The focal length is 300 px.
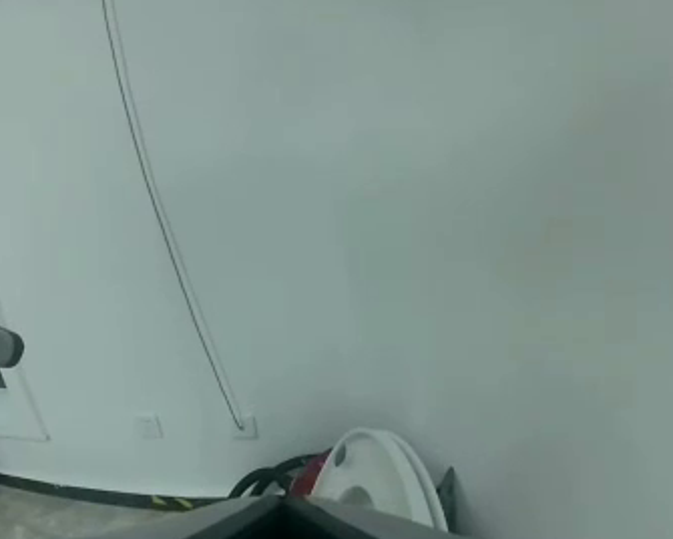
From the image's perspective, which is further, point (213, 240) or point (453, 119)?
point (213, 240)

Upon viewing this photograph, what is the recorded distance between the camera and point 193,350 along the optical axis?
79.2 centimetres

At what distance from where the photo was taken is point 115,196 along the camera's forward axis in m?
0.723

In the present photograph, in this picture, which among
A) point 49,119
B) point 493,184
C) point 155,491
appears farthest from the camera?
point 155,491

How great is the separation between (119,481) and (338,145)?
138.6 centimetres

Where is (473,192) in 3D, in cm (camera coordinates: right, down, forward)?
(28.6, -16.8, 64.3)

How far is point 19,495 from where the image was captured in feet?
2.191

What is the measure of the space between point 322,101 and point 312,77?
0.236 feet

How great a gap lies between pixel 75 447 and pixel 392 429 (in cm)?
119.9

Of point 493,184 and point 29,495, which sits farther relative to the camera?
point 29,495

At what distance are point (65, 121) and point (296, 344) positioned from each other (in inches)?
37.82

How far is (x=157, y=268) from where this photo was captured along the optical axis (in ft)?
2.486

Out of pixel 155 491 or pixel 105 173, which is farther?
pixel 155 491

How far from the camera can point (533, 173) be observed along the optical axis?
464 mm

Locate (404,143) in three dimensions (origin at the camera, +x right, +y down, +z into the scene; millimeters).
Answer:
(183, -334, 818)

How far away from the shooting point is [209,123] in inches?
29.36

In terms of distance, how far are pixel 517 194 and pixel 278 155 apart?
0.548 m

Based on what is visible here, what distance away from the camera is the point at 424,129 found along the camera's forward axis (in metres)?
0.817

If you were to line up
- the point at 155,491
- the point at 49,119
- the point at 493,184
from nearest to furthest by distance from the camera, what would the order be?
the point at 493,184, the point at 49,119, the point at 155,491

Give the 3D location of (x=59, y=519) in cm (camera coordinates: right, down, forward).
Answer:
(-110.5, 95.2, 63.0)

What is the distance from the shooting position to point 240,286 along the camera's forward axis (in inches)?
31.31

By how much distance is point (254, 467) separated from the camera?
0.855 m

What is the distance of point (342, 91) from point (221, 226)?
1.544 feet
